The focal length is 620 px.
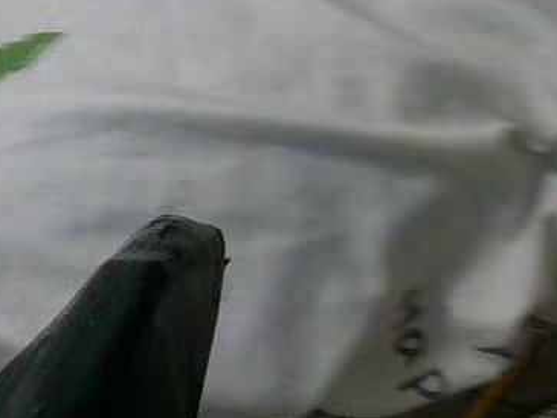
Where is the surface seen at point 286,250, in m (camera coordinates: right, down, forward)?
(0.003, 0.015, 0.230)

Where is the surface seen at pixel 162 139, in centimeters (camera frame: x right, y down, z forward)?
(-4.1, -2.5, 22.9)

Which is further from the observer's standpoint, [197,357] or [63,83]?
[63,83]

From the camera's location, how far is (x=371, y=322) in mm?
242

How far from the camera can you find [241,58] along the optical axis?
0.237 metres

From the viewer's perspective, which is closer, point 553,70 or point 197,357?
point 197,357

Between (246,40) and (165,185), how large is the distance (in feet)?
0.210

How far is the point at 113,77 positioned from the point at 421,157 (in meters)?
0.119

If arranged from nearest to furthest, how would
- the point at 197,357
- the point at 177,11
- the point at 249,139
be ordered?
the point at 197,357, the point at 249,139, the point at 177,11

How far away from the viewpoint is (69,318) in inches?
2.81

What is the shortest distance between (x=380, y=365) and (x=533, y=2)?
163mm

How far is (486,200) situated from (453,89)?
47 mm

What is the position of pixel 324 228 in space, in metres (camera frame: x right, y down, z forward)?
(0.017, 0.007, 0.230)

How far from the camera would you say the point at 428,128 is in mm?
226

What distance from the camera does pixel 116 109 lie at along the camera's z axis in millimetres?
232

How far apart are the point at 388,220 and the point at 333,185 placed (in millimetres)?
26

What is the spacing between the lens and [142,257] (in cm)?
8.1

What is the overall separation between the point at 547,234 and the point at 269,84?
0.128 m

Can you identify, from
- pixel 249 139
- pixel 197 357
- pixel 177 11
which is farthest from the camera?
pixel 177 11

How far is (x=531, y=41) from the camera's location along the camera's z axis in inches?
9.17

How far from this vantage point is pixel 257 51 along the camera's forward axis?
23.8 centimetres

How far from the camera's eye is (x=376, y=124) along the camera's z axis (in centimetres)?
22.5

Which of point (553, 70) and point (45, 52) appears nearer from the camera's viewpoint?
point (553, 70)
